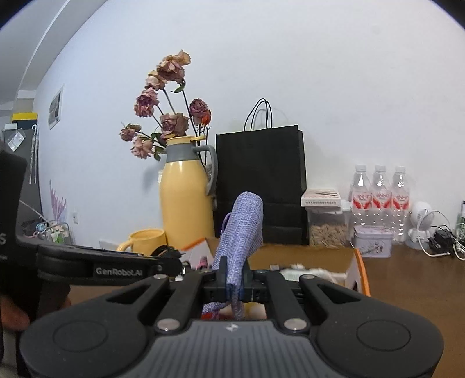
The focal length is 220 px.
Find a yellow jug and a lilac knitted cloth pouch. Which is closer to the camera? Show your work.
Yellow jug: pixel (186, 189), depth ≈ 51.7 cm
Lilac knitted cloth pouch: pixel (241, 236), depth ≈ 12.7 cm
Depths: 12.7 < 51.7
Closer to the camera: lilac knitted cloth pouch
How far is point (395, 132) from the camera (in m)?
0.473
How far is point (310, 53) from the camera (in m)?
0.528
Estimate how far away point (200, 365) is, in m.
0.040
